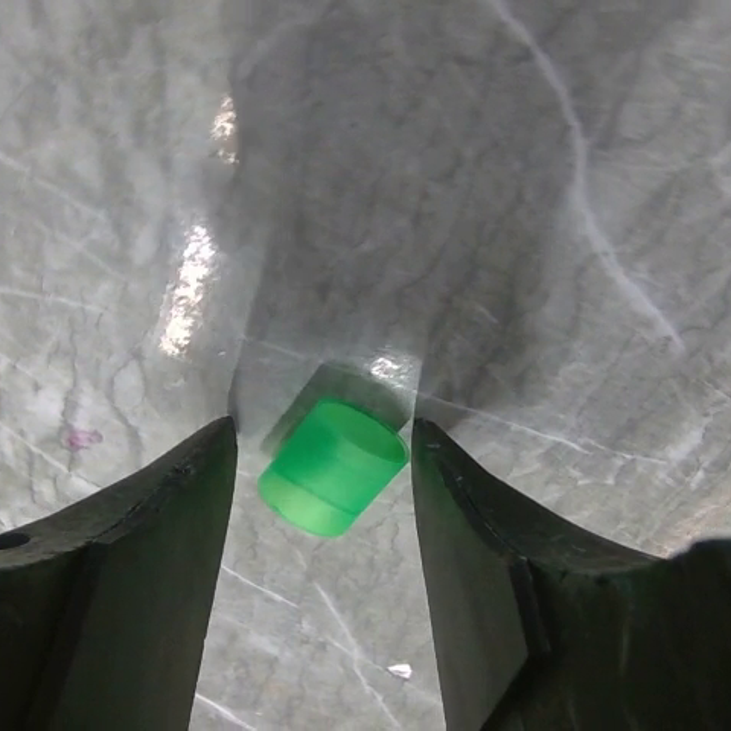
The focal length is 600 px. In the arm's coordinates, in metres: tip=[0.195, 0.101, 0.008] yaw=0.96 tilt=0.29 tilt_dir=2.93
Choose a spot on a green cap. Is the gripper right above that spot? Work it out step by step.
Green cap: pixel (341, 456)
Spot straight below the gripper: (320, 437)
Gap right in the picture ≈ 0.007 m
Gap up in the picture ≈ 0.005 m, ignoring height (the point only appears below the landing spot because of the viewpoint)
Picture right, in the arm's axes = (cos(yaw), sin(yaw)) = (cos(0.96), sin(0.96)) = (0.574, 0.819)
Picture up, in the arm's axes = (-sin(yaw), cos(yaw)) = (-0.819, 0.574)
Move = gap right × picture right + gap up × picture up = 0.007 × (0.574, 0.819) + 0.005 × (-0.819, 0.574) = (0.000, 0.009) m
Target = tip + move = (0.195, 0.101) + (0.000, 0.009) = (0.195, 0.110) m
Distance to move = √(0.000² + 0.009²) = 0.009 m
Lined up (within 0.02 m)? 0.009 < 0.02, so yes
